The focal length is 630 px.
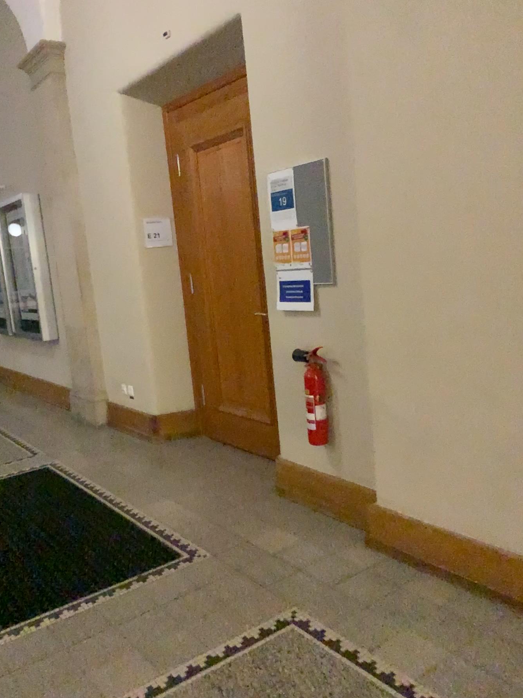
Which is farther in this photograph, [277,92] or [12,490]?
[12,490]

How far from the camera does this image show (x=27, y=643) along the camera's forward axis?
240 centimetres

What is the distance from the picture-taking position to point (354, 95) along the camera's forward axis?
265cm

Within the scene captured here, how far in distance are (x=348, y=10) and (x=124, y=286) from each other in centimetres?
289

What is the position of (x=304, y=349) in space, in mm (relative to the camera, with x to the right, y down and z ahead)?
(224, -1, 3303)

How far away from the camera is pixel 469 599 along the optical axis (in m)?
2.47

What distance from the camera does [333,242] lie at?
3.07 metres

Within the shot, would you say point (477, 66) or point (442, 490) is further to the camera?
point (442, 490)

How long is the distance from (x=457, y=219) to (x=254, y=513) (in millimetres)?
1940

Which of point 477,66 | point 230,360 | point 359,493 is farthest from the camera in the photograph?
point 230,360

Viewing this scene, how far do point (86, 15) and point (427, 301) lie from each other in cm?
386

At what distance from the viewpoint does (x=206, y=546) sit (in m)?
3.10

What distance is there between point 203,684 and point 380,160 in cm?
207

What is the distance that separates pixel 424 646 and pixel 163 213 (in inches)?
141

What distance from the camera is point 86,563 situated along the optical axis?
9.85 feet

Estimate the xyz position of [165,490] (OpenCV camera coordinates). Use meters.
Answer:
(-0.59, 0.87, 3.90)

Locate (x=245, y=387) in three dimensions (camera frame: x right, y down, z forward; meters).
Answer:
(-0.12, 0.27, 4.42)

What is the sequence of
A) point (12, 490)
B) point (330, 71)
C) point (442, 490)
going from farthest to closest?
point (12, 490), point (330, 71), point (442, 490)

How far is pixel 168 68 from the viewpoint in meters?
4.06

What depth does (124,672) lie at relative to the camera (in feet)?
7.17

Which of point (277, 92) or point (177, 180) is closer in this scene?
point (277, 92)

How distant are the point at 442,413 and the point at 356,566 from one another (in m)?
0.80

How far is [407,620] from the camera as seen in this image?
2369 millimetres
